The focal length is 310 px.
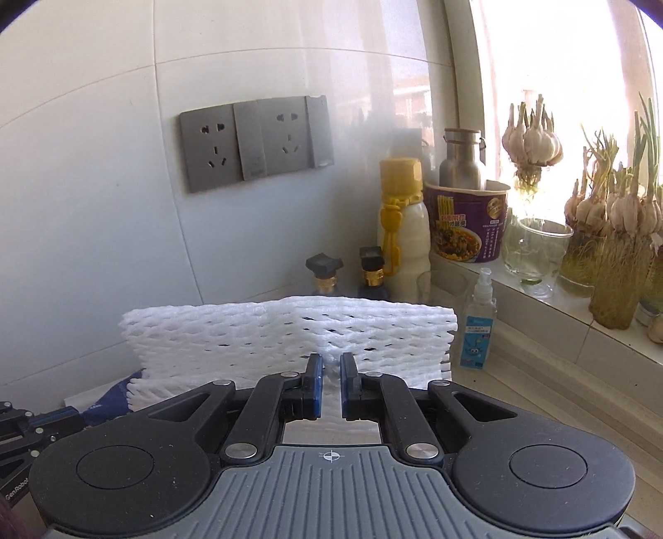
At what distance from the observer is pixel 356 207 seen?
412 mm

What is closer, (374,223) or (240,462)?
(240,462)

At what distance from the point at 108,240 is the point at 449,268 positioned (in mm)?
433

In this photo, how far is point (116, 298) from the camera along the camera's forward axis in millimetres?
294

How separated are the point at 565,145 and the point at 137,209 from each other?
50.3 cm

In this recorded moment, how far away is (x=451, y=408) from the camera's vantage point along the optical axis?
71 millimetres

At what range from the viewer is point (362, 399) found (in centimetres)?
8.7

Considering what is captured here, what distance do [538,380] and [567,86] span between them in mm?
394

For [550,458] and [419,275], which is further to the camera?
[419,275]

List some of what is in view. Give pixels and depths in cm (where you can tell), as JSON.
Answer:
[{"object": "small spray bottle", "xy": [476, 327], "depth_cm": 34.4}, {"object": "yellow-capped bottle", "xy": [402, 224], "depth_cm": 35.7}, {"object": "purple noodle cup", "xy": [466, 224], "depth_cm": 38.6}, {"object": "white foam fruit net", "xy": [289, 331]}, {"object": "steel flask", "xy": [462, 156], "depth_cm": 39.0}]

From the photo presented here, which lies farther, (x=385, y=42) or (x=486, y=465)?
(x=385, y=42)

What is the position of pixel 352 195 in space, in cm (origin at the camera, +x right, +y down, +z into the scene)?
(2.2, -12.1, 40.3)

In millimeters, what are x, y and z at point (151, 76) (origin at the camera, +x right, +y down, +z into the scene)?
(-193, -220, 228)

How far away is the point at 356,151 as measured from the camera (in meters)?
0.382

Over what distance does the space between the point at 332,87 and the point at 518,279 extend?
33.8cm

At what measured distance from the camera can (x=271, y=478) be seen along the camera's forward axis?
0.160ft

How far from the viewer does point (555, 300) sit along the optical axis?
0.986ft

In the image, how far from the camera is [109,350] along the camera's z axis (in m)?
0.305
